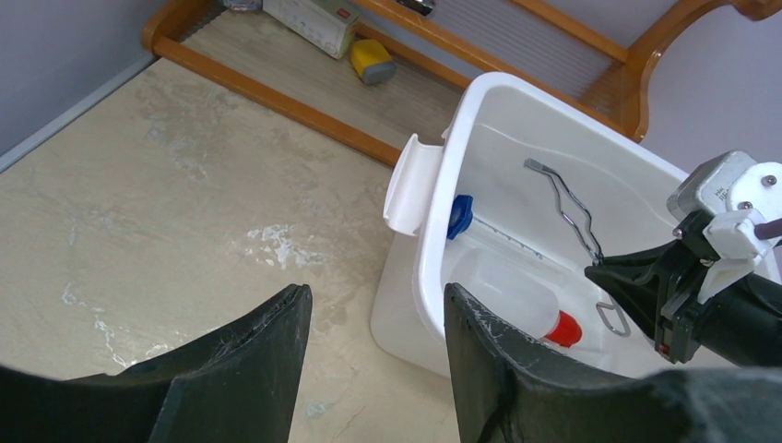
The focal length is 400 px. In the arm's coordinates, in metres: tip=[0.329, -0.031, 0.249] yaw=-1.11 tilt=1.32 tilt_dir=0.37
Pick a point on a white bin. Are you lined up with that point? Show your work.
White bin: pixel (514, 125)
Where the gripper would land if it went straight down: (289, 365)
Error right in the image ≈ 0.150 m
Error up in the image ≈ 0.191 m
Image right, in the arm's axes = (cos(yaw), sin(yaw)) = (cos(-1.11), sin(-1.11)) = (0.445, -0.896)
Image up, in the arm's axes = (-sin(yaw), cos(yaw)) = (0.896, 0.445)
Move = error right × image right + error up × image up = 0.150 × (0.445, -0.896) + 0.191 × (0.896, 0.445) = (0.238, -0.049) m
Goal = tip + move = (0.329, -0.031) + (0.238, -0.049) = (0.567, -0.080) m
Distance to move = √(0.238² + (-0.049)²) = 0.243 m
Lined up (within 0.02 m)? 0.243 ≥ 0.02, so no
